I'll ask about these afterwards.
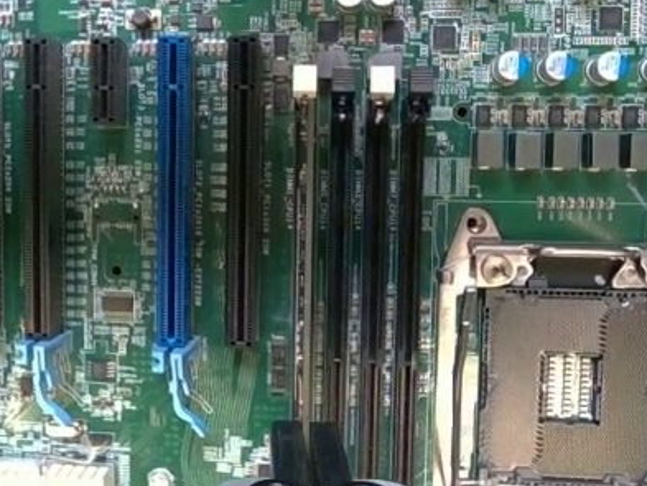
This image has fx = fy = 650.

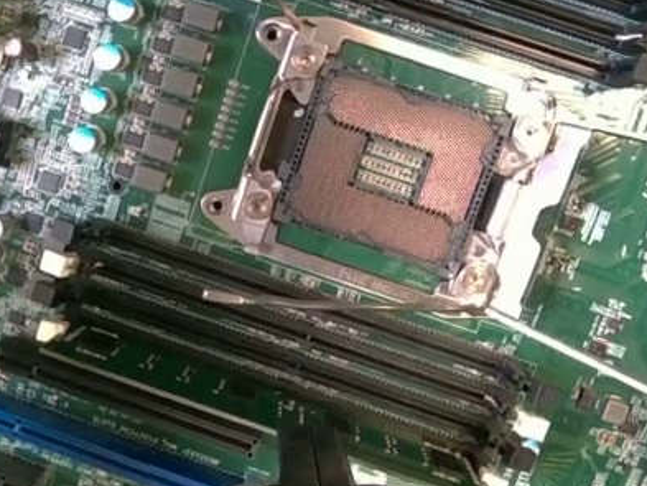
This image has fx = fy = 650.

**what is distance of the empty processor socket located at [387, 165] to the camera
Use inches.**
approx. 8.0 in

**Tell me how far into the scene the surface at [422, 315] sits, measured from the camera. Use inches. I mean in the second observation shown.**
approx. 8.3 in

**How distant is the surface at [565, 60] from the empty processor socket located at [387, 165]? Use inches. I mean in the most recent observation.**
approx. 2.4 in

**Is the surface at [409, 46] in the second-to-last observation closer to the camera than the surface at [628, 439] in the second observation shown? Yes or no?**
yes

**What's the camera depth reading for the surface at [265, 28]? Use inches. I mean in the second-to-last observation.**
approx. 7.4 in

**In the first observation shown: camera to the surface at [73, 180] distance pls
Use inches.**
approx. 7.6 in

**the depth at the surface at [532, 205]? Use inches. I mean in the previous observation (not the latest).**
approx. 7.7 in

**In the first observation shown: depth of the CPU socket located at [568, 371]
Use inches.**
approx. 7.9 in

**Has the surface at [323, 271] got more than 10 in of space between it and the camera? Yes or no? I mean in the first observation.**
no

